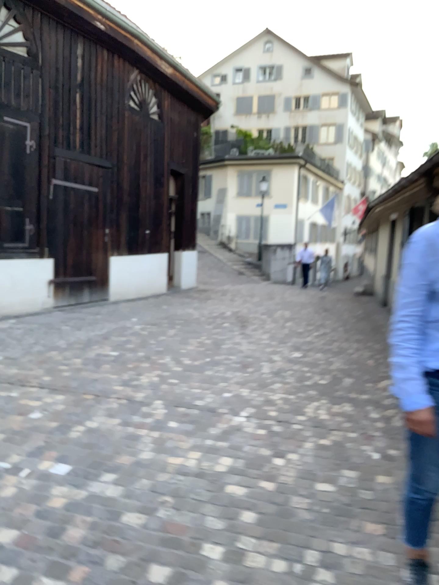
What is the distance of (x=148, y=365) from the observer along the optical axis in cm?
482

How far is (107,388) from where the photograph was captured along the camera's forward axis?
4.08 metres

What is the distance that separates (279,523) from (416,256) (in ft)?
4.58

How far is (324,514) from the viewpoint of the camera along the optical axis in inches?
92.3

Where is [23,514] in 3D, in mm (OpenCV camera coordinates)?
(-902, 1052, 2270)

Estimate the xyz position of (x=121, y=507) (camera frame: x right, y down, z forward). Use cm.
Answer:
(-46, 106, 235)

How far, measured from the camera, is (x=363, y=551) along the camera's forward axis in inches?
82.2

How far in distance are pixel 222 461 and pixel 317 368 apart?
7.45 feet

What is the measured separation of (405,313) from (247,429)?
6.36 feet

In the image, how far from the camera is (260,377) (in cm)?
453

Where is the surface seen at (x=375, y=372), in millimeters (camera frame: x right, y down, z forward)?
(1520, 840, 4785)

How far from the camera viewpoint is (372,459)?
2922 mm

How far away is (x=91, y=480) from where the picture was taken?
2.59 m

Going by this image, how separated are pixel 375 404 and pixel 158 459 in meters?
1.88

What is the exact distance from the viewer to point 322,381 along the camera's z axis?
14.5 feet

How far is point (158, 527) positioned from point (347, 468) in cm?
117

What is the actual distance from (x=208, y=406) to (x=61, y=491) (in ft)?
4.75

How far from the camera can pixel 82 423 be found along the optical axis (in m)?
3.34
